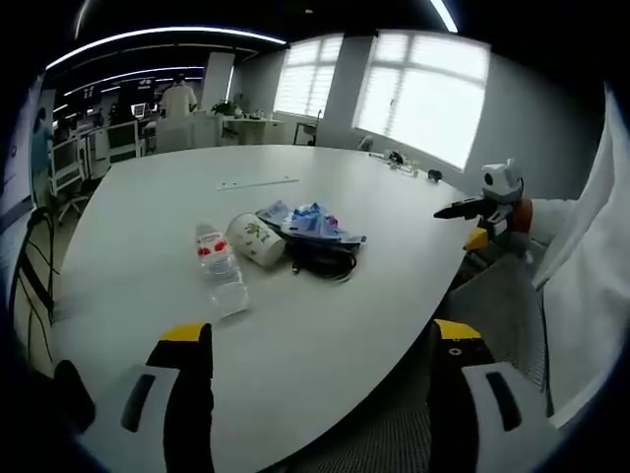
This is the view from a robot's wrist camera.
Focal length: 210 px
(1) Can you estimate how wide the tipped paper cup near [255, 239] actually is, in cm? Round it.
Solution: 7 cm
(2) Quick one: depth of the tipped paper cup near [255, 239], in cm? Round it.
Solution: 30 cm
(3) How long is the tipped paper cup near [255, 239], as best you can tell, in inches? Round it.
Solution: 4 in
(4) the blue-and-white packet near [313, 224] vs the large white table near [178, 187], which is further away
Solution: the large white table
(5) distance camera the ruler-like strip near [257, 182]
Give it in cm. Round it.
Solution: 62 cm
